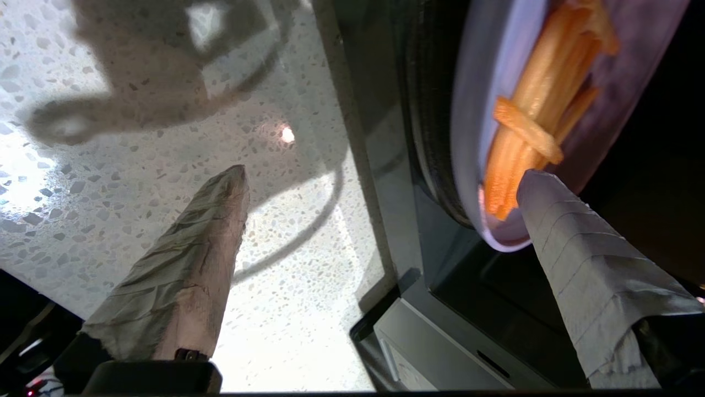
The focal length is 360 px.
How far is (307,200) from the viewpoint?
212 millimetres

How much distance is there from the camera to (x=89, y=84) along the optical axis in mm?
123

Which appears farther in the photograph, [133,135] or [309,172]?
[309,172]

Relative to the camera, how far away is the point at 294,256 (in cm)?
22.7

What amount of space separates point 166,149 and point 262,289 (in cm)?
10.7

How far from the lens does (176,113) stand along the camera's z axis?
0.14 m

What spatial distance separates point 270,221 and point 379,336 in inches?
5.64

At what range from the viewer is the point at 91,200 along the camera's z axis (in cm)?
13.9

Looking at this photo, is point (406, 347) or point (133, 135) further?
point (406, 347)

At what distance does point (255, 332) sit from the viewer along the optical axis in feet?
0.77

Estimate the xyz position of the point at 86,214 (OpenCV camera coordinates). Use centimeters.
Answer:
(-10.6, 0.4, 14.0)

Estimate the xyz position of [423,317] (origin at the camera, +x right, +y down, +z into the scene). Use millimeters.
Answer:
(51, 84, 262)

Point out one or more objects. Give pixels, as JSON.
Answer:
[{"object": "plate", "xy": [468, 111]}]

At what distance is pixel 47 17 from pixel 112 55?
19mm

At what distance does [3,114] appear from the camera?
113 mm

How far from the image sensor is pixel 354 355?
339mm

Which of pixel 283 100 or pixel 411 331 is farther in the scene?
pixel 411 331
